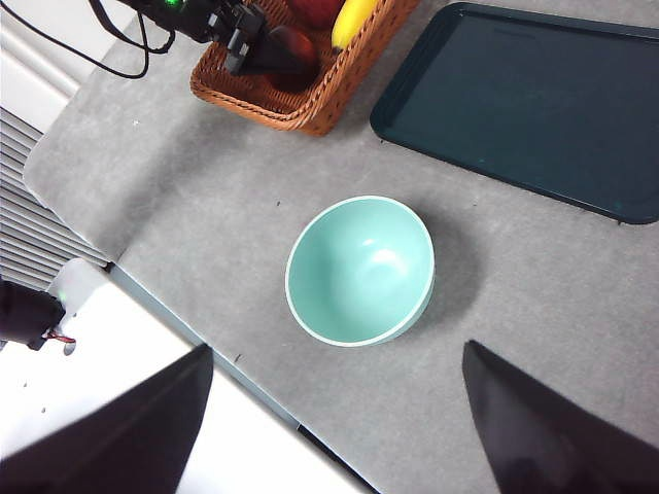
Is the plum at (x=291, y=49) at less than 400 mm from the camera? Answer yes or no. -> no
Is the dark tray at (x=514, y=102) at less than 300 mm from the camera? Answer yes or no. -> no
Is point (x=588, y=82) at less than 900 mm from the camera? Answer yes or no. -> yes
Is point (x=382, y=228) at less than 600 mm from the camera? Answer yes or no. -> yes
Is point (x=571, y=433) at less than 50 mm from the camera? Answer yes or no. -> no
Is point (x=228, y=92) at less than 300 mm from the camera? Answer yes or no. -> no
